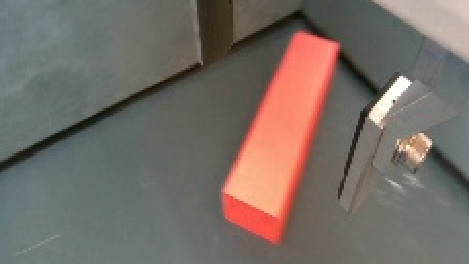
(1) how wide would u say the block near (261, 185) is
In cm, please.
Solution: Approx. 4 cm
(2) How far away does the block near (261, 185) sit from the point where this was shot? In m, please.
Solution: Approx. 0.21 m
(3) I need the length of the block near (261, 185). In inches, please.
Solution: Approx. 6 in
